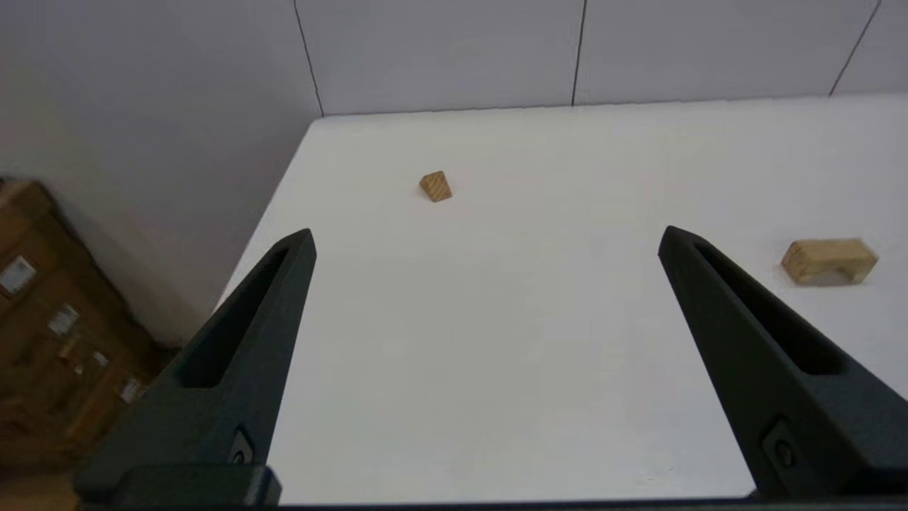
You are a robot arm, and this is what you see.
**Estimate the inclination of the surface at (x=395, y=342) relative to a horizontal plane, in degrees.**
0°.

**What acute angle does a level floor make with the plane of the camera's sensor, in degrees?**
47°.

